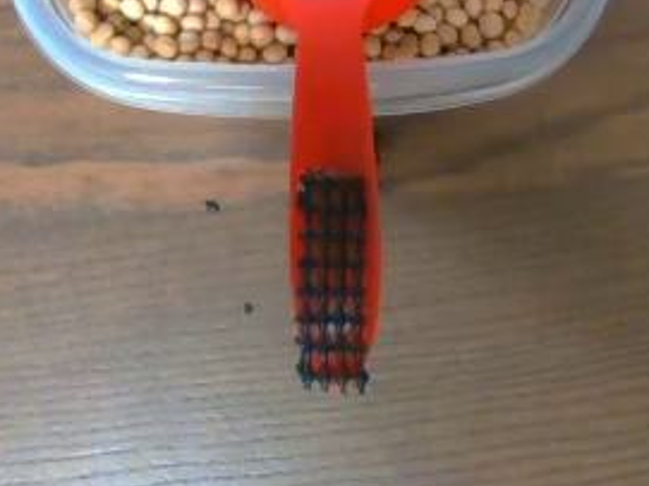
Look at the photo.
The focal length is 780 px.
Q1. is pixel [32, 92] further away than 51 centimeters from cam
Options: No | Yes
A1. No

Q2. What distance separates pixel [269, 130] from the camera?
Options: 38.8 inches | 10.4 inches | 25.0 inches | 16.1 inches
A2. 10.4 inches

